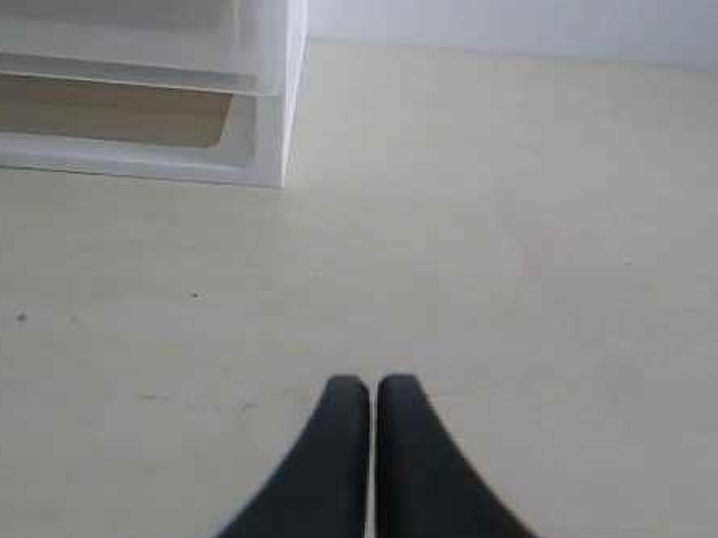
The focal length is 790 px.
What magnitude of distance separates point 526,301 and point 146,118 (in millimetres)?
272

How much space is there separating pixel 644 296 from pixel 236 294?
0.221 m

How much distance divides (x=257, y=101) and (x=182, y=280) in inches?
4.51

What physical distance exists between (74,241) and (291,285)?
0.119m

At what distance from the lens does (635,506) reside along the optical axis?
12.76 inches

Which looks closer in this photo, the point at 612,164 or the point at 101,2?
the point at 101,2

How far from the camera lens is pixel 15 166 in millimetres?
479

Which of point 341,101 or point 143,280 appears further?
point 341,101

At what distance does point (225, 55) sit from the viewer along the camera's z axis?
42.4cm

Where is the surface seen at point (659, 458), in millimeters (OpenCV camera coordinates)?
(129, 81, 344)

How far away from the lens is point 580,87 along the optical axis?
0.648 m

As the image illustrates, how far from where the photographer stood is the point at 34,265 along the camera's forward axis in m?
0.413

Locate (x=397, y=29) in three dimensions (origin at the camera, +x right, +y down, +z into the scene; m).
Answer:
(0.033, -0.205, 0.666)

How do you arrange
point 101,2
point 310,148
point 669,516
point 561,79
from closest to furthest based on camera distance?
point 669,516
point 101,2
point 310,148
point 561,79

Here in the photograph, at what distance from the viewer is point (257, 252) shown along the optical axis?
0.437 m

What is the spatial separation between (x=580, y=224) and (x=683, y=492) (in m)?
0.195

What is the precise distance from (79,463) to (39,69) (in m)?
0.217

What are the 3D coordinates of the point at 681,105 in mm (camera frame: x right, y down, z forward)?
(265, -134, 638)

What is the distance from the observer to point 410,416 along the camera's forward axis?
10.2cm

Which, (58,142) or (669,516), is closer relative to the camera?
(669,516)

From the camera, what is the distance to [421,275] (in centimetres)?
43.3

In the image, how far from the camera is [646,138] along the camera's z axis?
0.585 meters

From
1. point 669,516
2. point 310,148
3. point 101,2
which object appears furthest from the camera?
point 310,148
